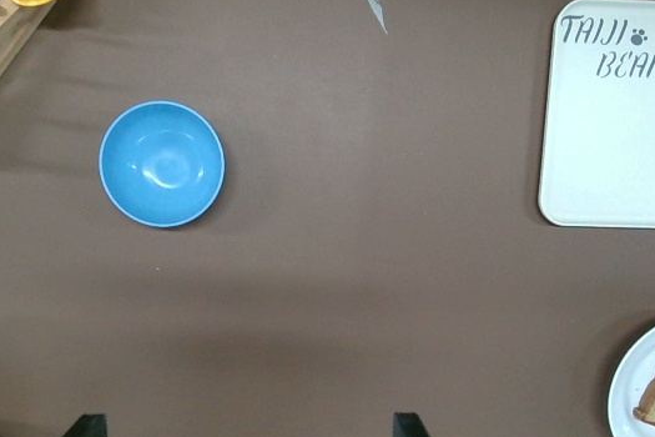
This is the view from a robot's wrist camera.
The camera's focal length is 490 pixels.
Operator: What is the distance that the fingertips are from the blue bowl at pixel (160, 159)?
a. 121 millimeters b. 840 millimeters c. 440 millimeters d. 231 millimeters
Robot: c
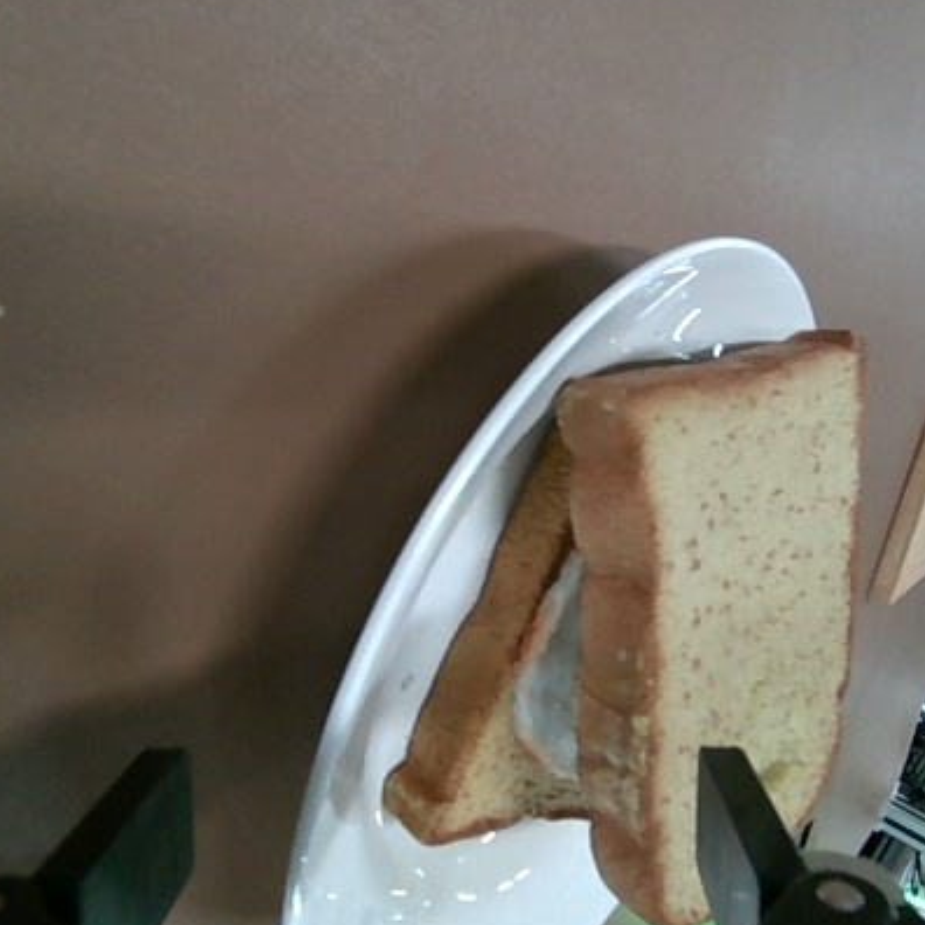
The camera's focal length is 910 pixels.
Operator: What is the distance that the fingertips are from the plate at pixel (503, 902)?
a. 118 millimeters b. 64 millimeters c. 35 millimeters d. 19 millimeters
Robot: a
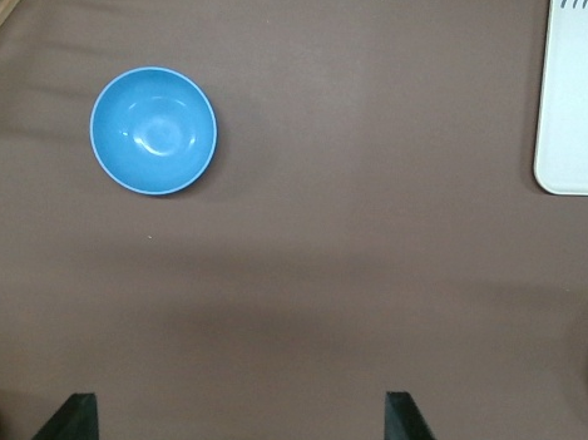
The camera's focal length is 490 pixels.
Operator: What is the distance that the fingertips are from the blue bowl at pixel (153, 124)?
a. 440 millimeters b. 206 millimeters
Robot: a
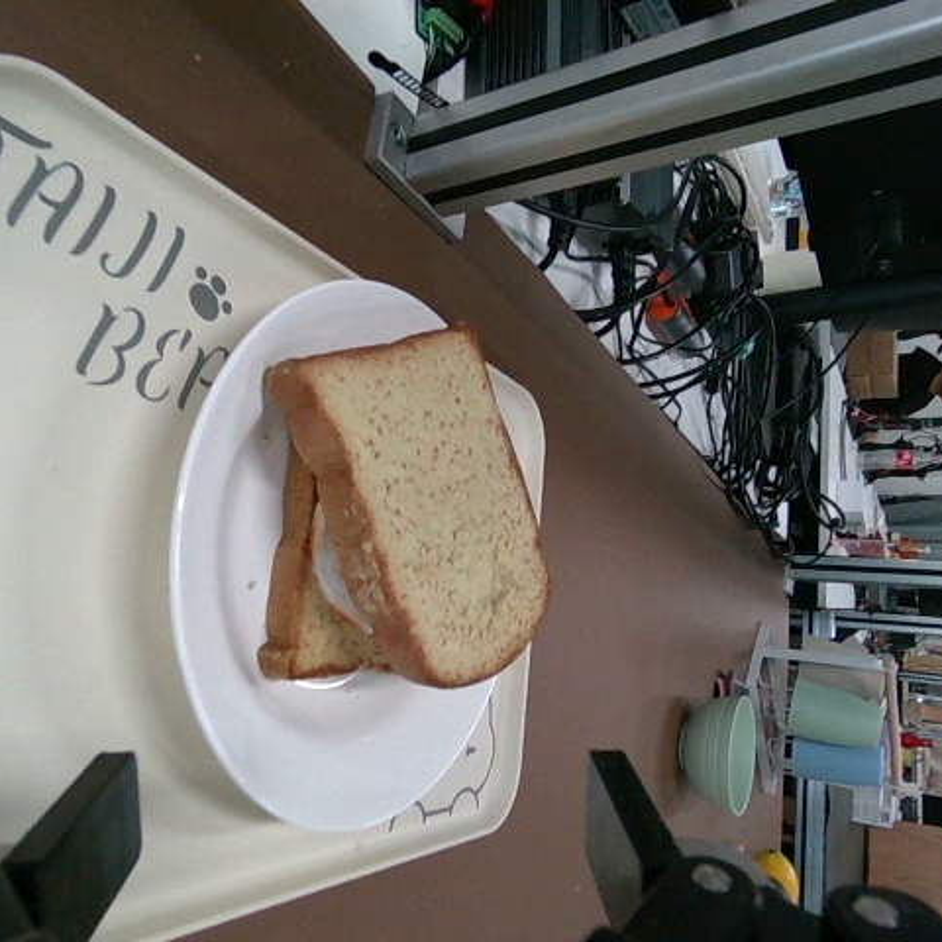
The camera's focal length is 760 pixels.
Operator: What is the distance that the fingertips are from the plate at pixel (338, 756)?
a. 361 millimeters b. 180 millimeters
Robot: b
